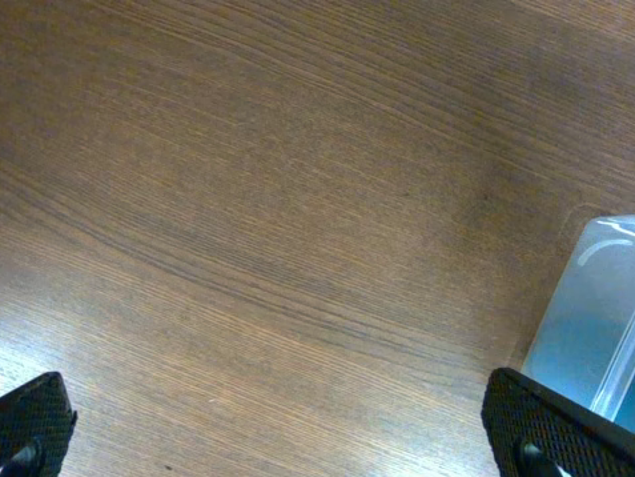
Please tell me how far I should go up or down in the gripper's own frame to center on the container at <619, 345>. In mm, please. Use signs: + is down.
70
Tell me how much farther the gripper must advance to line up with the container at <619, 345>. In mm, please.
99
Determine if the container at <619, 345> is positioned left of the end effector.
no
